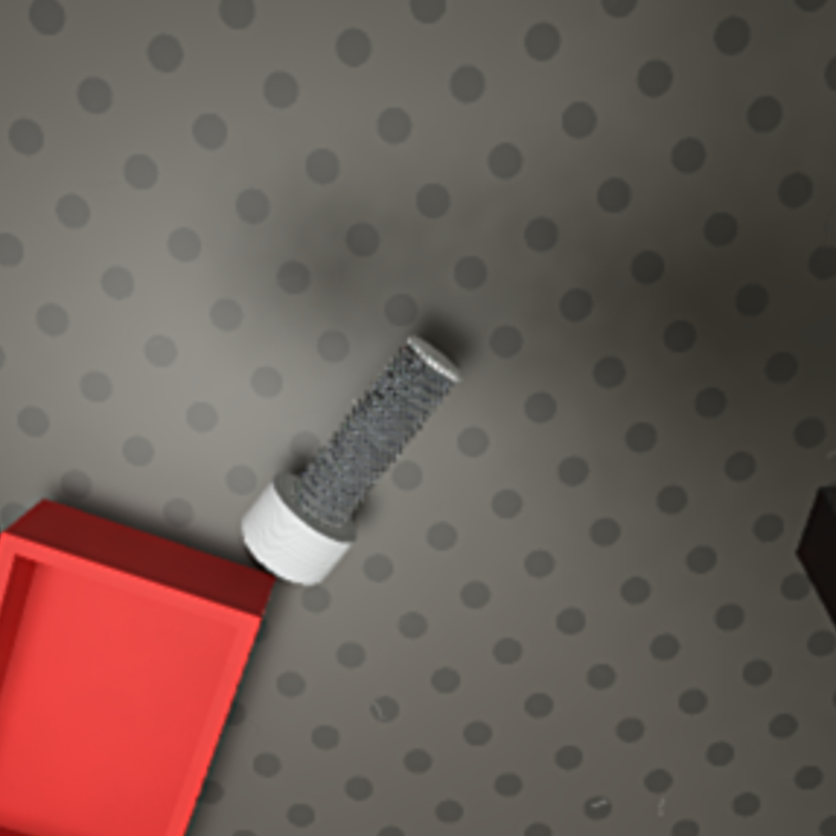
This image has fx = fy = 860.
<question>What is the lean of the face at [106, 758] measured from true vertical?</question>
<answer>90°.</answer>
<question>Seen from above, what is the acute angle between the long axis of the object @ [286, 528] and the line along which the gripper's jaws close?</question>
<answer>54°.</answer>
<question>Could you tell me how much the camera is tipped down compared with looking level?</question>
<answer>75°.</answer>
